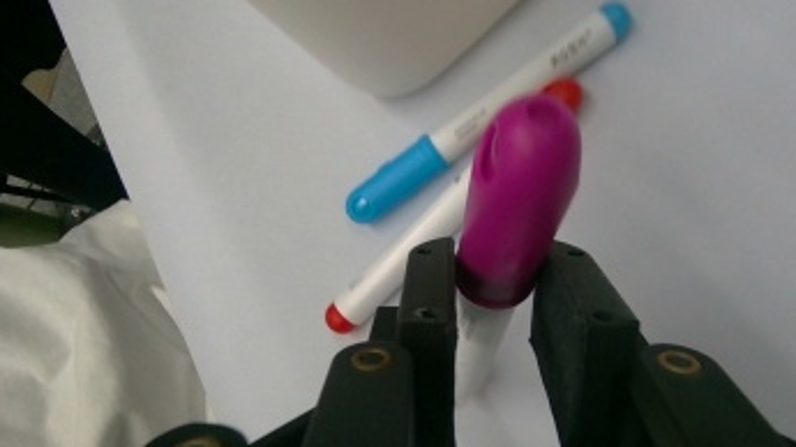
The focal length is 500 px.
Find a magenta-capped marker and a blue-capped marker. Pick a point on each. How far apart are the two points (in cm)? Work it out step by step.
Magenta-capped marker: pixel (529, 153), depth: about 7.3 cm
Blue-capped marker: pixel (407, 173), depth: about 20.7 cm
Offset in the image plane: about 3.2 cm
Depth offset = 20.7 - 7.3 = 13.4 cm
Distance = sqrt(offset in the image plane^2 + depth offset^2) = sqrt(3.2^2 + 13.4^2) = 13.8 cm
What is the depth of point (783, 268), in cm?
16.2
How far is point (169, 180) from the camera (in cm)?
27.7
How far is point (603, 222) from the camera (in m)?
0.186
